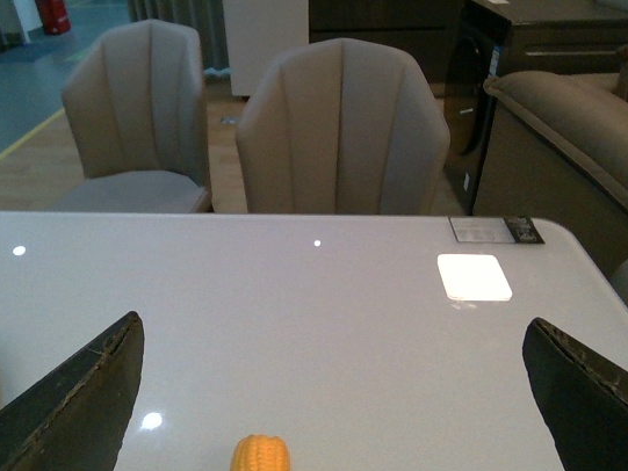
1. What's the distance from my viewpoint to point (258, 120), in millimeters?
approx. 966 millimeters
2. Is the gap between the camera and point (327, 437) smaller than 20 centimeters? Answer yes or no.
no
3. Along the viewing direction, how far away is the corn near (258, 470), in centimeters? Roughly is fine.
approx. 36 centimeters
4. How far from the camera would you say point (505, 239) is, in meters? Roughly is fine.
approx. 0.76 meters
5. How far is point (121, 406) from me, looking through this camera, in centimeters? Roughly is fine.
approx. 9 centimeters
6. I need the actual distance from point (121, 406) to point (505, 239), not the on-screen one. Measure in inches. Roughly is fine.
approx. 30 inches
